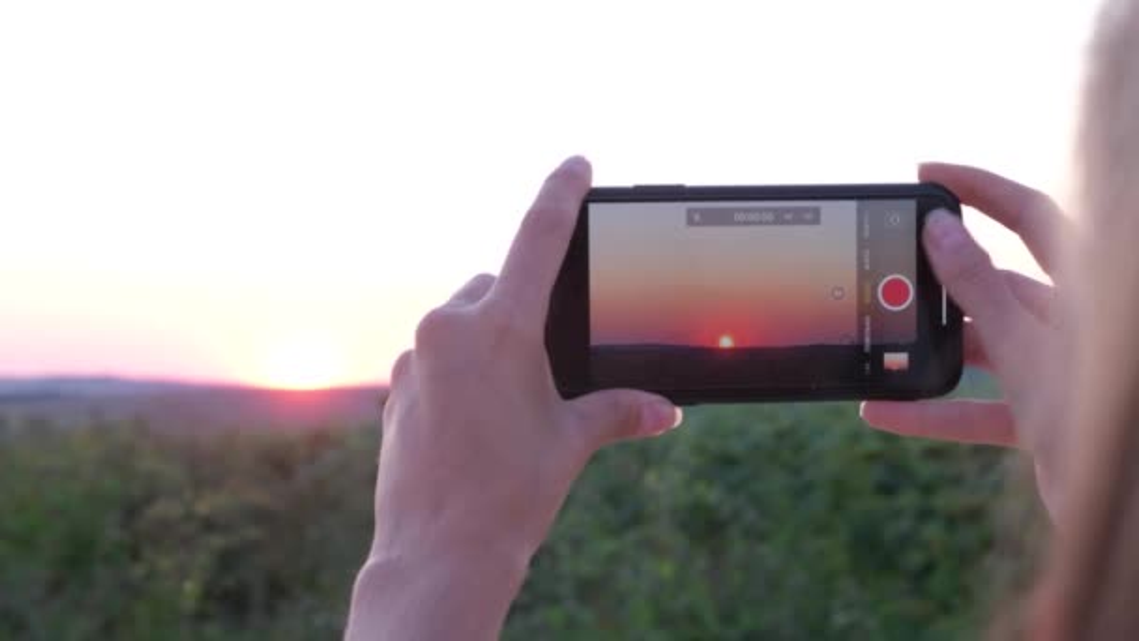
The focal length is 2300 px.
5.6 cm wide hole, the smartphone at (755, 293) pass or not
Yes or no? No.
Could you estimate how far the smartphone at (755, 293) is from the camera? 82.0 cm.
